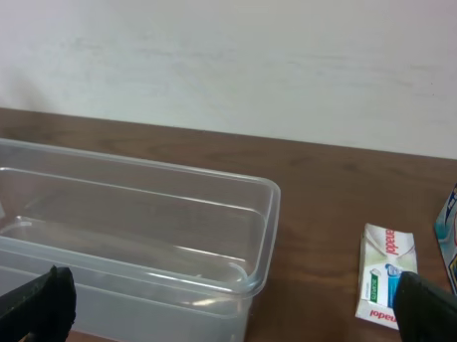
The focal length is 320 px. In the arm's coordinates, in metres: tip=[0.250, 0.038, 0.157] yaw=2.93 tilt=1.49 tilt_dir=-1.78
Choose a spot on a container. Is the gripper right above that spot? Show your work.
Container: at (158, 229)
Where the gripper would land: below the image
Error right in the image ≈ -0.082 m
Error up in the image ≈ 0.210 m
Image right, in the arm's axes = (cos(yaw), sin(yaw)) = (cos(2.93), sin(2.93)) = (-0.978, 0.210)
Image up, in the arm's axes = (-sin(yaw), cos(yaw)) = (-0.210, -0.978)
Move = error right · image right + error up · image up = -0.082 · (-0.978, 0.210) + 0.210 · (-0.210, -0.978) = (0.036, -0.223) m
Goal = tip + move = (0.250, 0.038) + (0.036, -0.223) = (0.286, -0.185) m
Length of the move = √(0.036² + (-0.223)²) = 0.226 m
Lined up (within 0.02 m)? 0.226 ≥ 0.02, so no
